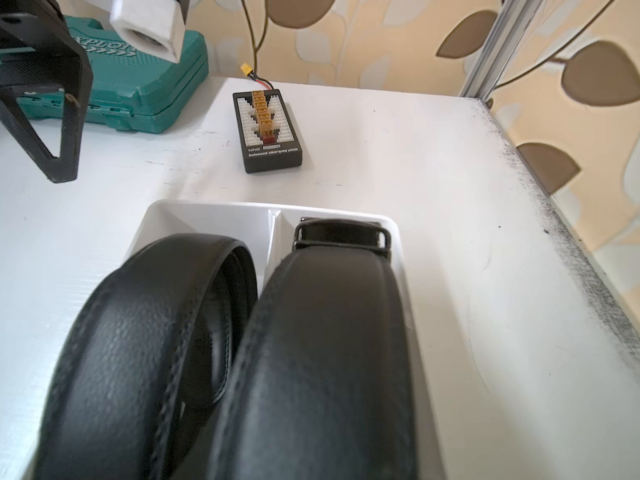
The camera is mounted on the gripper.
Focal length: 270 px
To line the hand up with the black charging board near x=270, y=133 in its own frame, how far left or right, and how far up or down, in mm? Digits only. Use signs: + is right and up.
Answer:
-23, 48
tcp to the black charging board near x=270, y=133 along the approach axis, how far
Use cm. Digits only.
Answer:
28.3
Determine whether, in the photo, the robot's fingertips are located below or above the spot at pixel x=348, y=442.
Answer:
Above
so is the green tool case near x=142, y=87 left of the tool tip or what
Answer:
Yep
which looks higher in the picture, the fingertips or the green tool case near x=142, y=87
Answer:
The green tool case near x=142, y=87
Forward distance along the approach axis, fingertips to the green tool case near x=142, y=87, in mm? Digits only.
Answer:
296
